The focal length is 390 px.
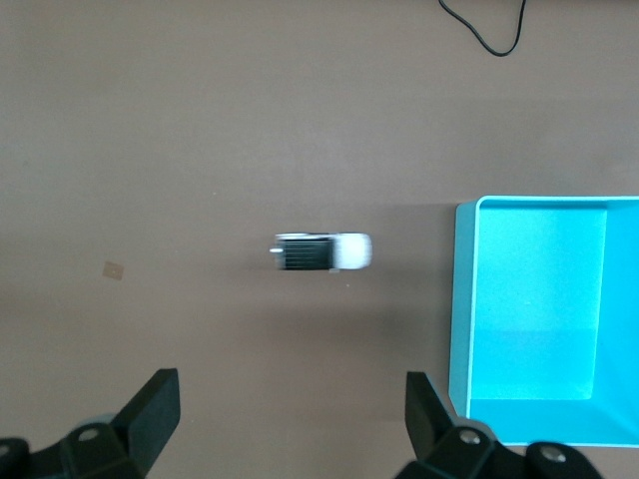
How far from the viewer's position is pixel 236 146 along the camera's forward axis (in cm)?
55.9

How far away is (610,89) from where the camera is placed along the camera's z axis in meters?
0.546

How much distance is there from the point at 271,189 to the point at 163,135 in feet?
0.574

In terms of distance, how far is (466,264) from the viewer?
506 millimetres

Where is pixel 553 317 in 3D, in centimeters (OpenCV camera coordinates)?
(35.0, 11.6, 57.9)

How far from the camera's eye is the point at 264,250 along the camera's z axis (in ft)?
1.883

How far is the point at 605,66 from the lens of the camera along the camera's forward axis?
0.543 m

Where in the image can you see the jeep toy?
(322, 251)

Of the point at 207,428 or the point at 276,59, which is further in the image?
the point at 207,428

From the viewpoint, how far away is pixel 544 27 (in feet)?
1.768

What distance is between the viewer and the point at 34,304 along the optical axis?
586 mm

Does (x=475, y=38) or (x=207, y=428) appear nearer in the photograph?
(x=475, y=38)

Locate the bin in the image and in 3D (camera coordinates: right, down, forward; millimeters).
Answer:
(462,299), at (192, 80, 525)

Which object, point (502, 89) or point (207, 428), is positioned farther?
point (207, 428)

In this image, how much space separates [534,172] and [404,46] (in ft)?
0.855

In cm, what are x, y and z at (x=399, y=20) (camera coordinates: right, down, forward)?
(11.0, -31.1, 54.0)

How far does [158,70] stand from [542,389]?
74.6 cm

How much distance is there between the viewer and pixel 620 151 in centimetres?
55.4

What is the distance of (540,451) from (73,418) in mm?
713
